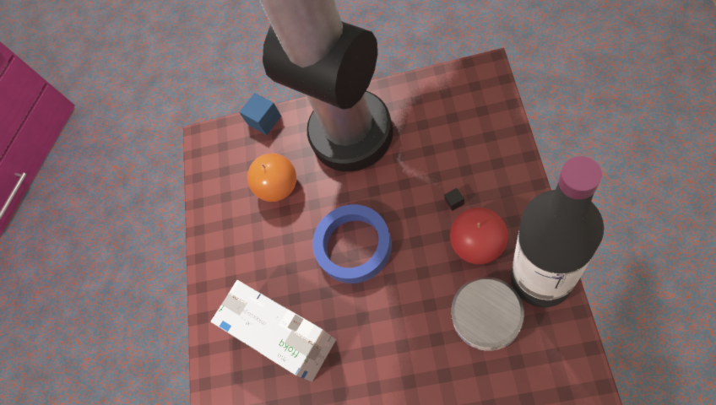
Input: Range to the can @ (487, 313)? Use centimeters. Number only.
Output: 68
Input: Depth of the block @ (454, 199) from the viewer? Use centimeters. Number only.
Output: 76
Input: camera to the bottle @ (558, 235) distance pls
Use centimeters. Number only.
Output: 51
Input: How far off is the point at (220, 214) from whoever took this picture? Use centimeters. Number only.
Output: 84
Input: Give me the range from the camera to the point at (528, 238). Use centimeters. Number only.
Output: 54
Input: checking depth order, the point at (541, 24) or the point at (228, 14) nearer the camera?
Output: point at (541, 24)
